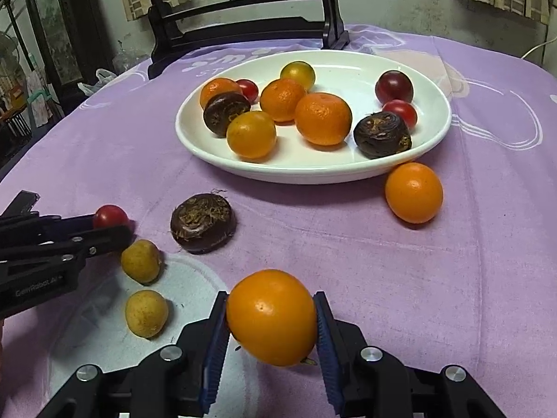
Q1. what move in the camera's directions, left/right, up/down and forward/back, gets the orange fruit at pixel <271, 318> to where the white oval plate at pixel <346, 74> is? Report lengths in cm. A rough figure will do.
A1. 9 cm right, 21 cm up, 20 cm forward.

Q2. Looking at the orange fruit at pixel <271, 318>, would the red tomato at pixel <401, 108> have to come closer to the camera or go farther from it to end up there?
A2. Closer.

Q3. Across the image, toward the orange fruit at pixel <271, 318>, which way does the red tomato at pixel <401, 108> need to go? Left or right?
A3. Left.

Q4. Is the orange fruit at pixel <271, 318> narrow enough to fit between gripper fingers opened all the way to 9 cm? Yes or no?
A4. Yes.

Q5. In this wrist-camera image, is the orange fruit at pixel <271, 318> farther from the camera than the large orange at pixel <323, 119> or closer to it?
A5. Closer.

Q6. From what you can see on screen, is the red tomato at pixel <401, 108> up or down from the orange fruit at pixel <271, 318>?
A6. Up.

